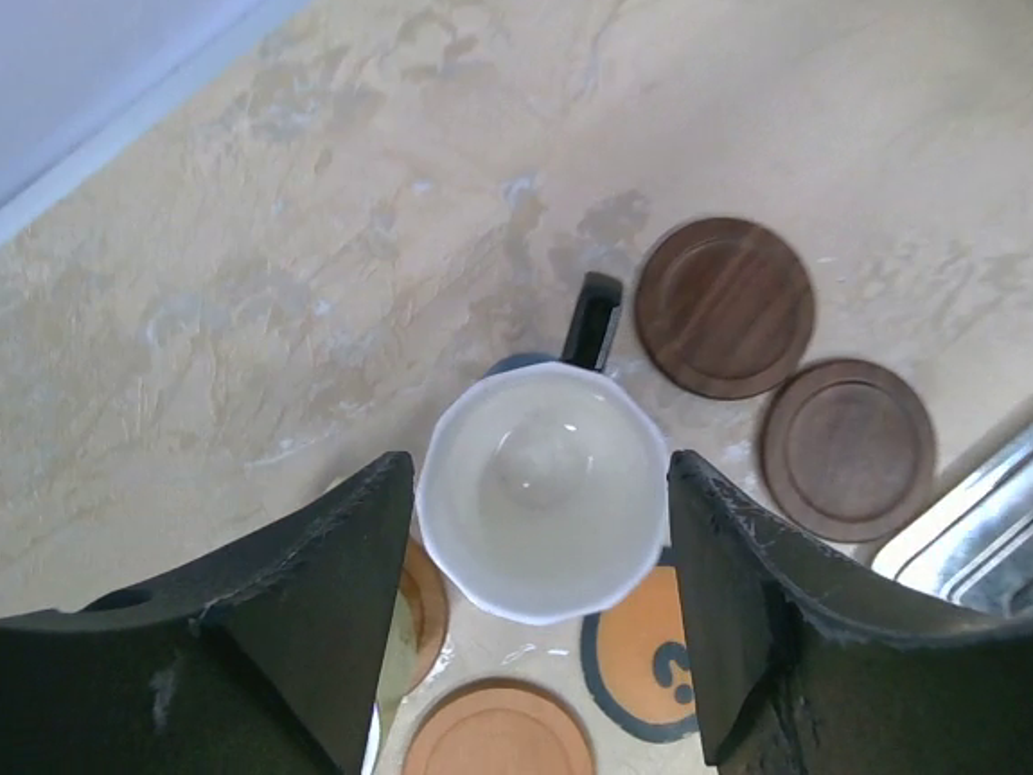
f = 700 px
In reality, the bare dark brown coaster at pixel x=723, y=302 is 8.9 centimetres wide.
